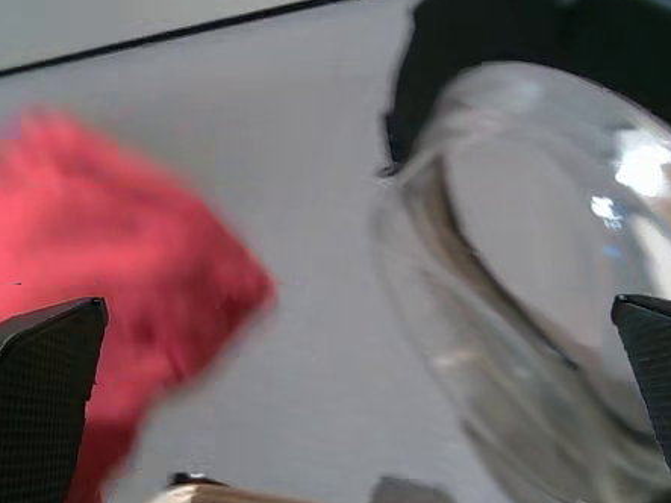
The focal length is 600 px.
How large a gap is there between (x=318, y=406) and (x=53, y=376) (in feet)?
2.515

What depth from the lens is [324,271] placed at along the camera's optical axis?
100.2 cm

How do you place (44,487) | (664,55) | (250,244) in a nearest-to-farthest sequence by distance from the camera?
(44,487)
(664,55)
(250,244)

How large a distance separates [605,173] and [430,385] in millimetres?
578

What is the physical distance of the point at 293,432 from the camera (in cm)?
80.9

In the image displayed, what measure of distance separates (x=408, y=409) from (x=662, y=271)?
56.7 cm

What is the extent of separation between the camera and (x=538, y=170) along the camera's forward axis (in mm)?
298

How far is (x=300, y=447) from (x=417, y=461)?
158mm

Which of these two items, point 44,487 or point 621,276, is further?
point 621,276

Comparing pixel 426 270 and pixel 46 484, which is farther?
pixel 426 270

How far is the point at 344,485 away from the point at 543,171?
1.832 ft

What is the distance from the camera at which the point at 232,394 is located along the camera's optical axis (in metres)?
0.878

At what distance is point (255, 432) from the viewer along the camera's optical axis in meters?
0.825

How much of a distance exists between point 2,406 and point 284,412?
790 millimetres

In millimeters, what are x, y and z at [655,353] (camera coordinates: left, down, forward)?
(-52, 17, 98)

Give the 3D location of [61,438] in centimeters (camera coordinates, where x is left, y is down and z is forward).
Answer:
(4.1, 2.8, 8.7)

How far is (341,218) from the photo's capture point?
3.550 feet

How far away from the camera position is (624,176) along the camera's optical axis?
0.831 feet

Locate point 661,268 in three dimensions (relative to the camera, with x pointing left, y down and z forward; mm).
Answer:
(-139, 7, 258)

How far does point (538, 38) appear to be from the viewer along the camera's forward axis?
25.6cm

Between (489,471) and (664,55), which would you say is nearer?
(664,55)

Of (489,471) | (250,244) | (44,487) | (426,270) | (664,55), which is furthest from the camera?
(250,244)

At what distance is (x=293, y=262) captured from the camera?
103.7 cm
